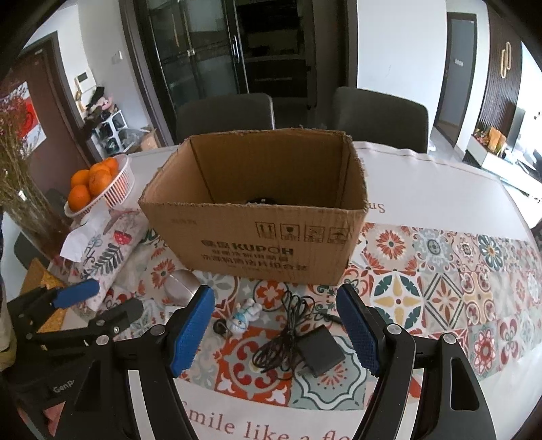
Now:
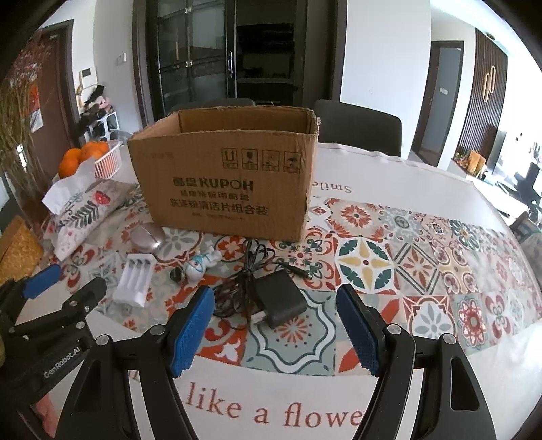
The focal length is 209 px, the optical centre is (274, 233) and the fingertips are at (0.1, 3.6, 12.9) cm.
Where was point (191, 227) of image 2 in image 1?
[225, 272]
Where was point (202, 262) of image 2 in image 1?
[245, 320]
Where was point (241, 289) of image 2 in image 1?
[286, 345]
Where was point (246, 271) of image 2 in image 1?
[289, 331]
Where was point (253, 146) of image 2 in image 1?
[294, 222]
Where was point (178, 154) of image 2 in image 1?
[205, 222]
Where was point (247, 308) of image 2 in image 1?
[291, 359]
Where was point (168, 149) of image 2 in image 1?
[192, 217]
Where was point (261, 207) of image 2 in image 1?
[300, 266]
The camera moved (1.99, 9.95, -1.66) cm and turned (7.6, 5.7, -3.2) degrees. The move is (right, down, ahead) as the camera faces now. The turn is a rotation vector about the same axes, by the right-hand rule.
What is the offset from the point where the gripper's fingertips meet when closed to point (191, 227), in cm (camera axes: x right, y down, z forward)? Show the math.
Same point in image 1: (225, 272)
Lens distortion: small
Corrected for the turn = (225, 272) rotated by (-7.6, -5.7, 3.2) degrees = (197, 300)
Disparity in y = 300 - 227 = 73 px
Pixels from centre = 300 - 233 = 67 px
Depth = (focal length × move down - pixels from centre × move ahead) / disparity = (209 × 9.95 - 67 × (-1.66)) / 73 = (2079.55 - (-111.22)) / 73 = 2190.77 / 73 = 30.0 cm
Right of the camera ≈ -12.6 cm
Down from the camera ≈ -0.8 cm
From the fingertips = (right, down, depth) - fingertips = (-12.6, -0.8, 30.0) - (0.1, 3.6, 12.9) = (-12.7, -4.4, 17.1) cm
Between the fingers? no
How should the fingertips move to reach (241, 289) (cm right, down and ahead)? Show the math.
Same point in image 1: (286, 345)
Lens distortion: too large to triangulate
Depth ≈ 21.1 cm
Right of the camera ≈ -3.4 cm
Down from the camera ≈ 5.9 cm
From the fingertips = (right, down, depth) - fingertips = (-3.4, 5.9, 21.1) - (0.1, 3.6, 12.9) = (-3.5, 2.3, 8.2) cm
Between the fingers? no
